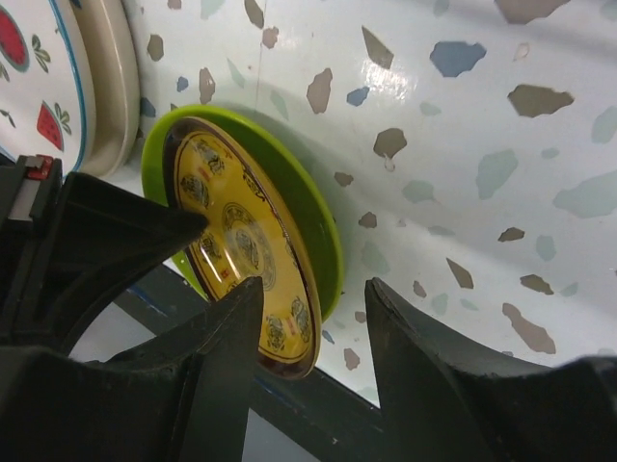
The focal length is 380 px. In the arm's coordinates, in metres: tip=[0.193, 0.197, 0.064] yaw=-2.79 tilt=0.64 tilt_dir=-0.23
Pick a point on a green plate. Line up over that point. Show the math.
Green plate: pixel (305, 202)
Where the gripper would land: (372, 223)
Error right in the picture ≈ -0.026 m
Error up in the picture ≈ 0.014 m
Picture right, in the arm's axes = (cos(yaw), sin(yaw)) = (cos(-2.79), sin(-2.79)) = (-0.939, -0.344)
Picture up, in the arm's axes = (-sin(yaw), cos(yaw)) = (0.344, -0.939)
Move = error right · picture right + error up · picture up = -0.026 · (-0.939, -0.344) + 0.014 · (0.344, -0.939) = (0.029, -0.004) m
Target = tip + move = (0.193, 0.197) + (0.029, -0.004) = (0.222, 0.193) m
Distance to move = √(0.029² + (-0.004)²) = 0.029 m
Lined up to begin with (within 0.02 m)? 0.029 ≥ 0.02, so no
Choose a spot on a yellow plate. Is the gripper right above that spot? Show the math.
Yellow plate: pixel (213, 178)
Where the gripper would land: (372, 223)
Error right in the picture ≈ -0.090 m
Error up in the picture ≈ 0.012 m
Picture right, in the arm's axes = (cos(yaw), sin(yaw)) = (cos(-2.79), sin(-2.79)) = (-0.939, -0.344)
Picture up, in the arm's axes = (-sin(yaw), cos(yaw)) = (0.344, -0.939)
Move = error right · picture right + error up · picture up = -0.090 · (-0.939, -0.344) + 0.012 · (0.344, -0.939) = (0.089, 0.020) m
Target = tip + move = (0.193, 0.197) + (0.089, 0.020) = (0.282, 0.217) m
Distance to move = √(0.089² + 0.020²) = 0.091 m
Lined up (within 0.02 m)? 0.091 ≥ 0.02, so no
